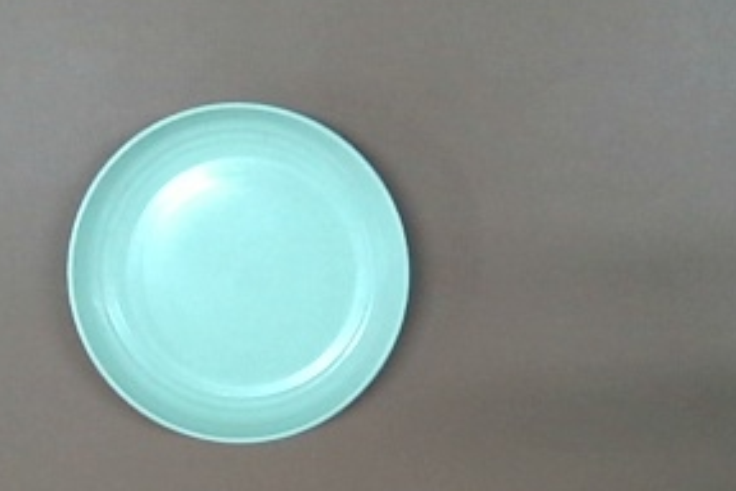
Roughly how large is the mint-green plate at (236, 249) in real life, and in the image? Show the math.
Real size ≈ 19.9 cm
Edges: (238, 103), (238, 441)
Size in the image = 441 − 103 = 338 px
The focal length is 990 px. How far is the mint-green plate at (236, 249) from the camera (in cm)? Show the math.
Distance from the camera = focal length × real size / size in the image = 990 × 19.9 / 338 = 58.3 cm
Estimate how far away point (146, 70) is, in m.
0.59
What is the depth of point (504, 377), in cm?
60.7
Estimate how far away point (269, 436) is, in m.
0.59
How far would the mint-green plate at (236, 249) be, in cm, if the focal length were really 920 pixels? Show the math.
Distance from the camera = focal length × real size / size in the image = 920 × 19.9 / 338 = 54.2 cm
